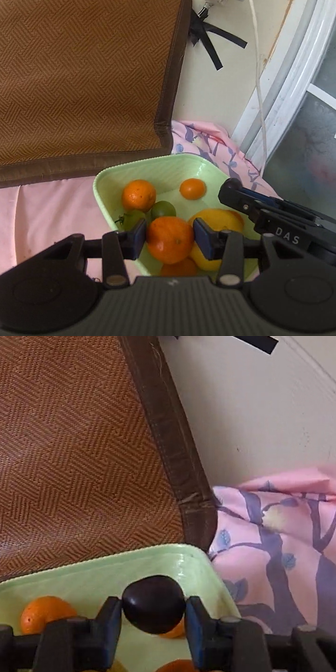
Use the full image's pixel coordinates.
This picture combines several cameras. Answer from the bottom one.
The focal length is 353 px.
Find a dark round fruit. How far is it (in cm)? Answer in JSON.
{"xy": [153, 605], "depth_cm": 13.8}
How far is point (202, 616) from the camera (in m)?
0.113
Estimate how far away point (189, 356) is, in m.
0.332
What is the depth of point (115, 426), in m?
0.341
